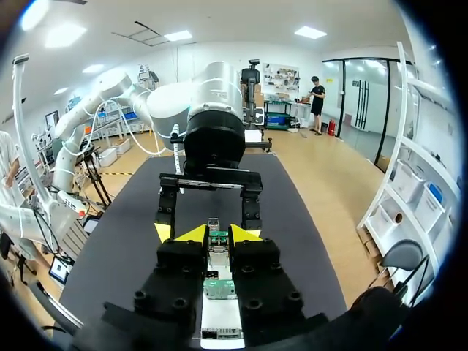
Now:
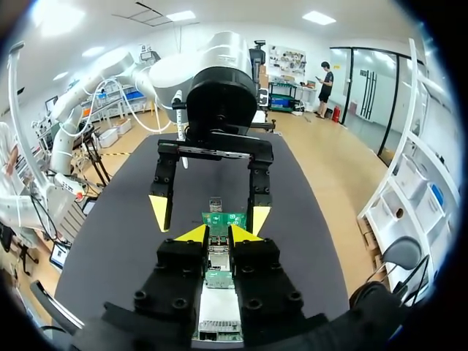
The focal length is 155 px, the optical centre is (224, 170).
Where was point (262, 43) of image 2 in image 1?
[256, 62]
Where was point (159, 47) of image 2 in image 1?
[156, 67]
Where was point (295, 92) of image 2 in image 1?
[290, 109]
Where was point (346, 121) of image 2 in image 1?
[341, 133]
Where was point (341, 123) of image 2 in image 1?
[337, 136]
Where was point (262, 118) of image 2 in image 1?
[258, 137]
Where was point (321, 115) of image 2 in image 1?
[317, 131]
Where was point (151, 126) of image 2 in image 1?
[150, 148]
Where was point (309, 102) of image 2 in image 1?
[305, 117]
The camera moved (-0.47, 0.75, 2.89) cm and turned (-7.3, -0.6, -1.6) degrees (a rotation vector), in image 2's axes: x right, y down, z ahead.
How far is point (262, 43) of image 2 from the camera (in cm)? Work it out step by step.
In image 1: (256, 62)
Lens distortion: too large to triangulate
Estimated depth ≈ 162.7 cm
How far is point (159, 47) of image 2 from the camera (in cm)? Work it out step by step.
In image 1: (156, 67)
Lens distortion: too large to triangulate
Estimated depth ≈ 271.1 cm
